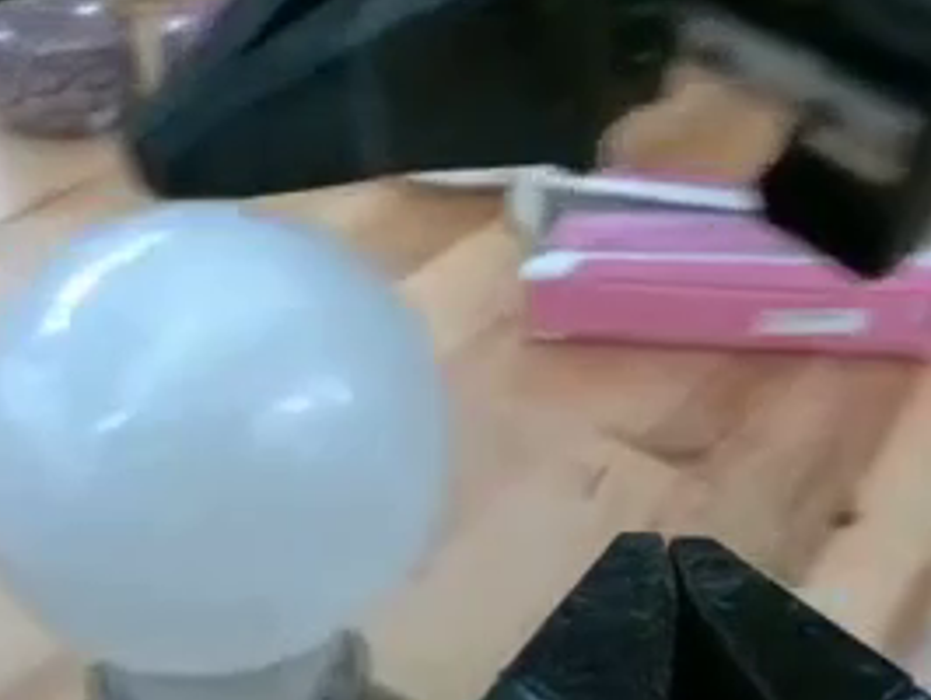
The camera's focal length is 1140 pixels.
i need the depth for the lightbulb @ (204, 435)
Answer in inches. About 4.7 in
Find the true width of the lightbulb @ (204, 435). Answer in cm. About 5.3 cm
